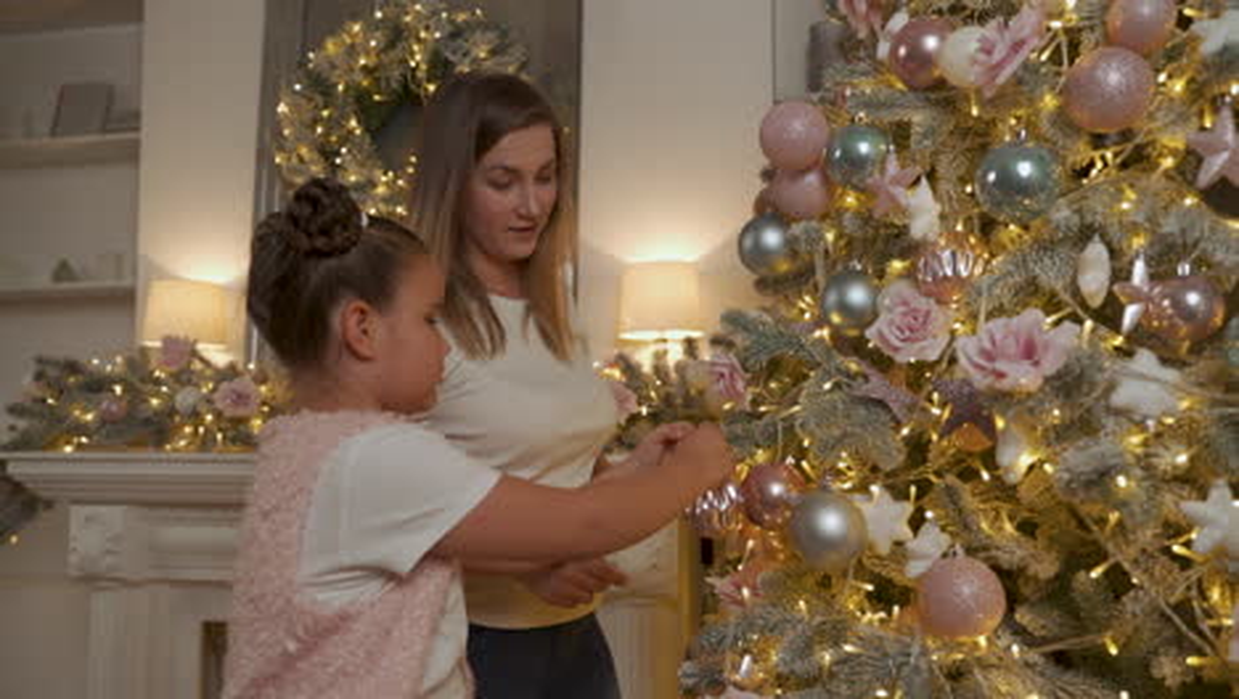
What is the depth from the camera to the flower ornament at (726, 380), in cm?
162.5
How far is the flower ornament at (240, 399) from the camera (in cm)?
268.6
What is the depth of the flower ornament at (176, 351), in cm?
280.7
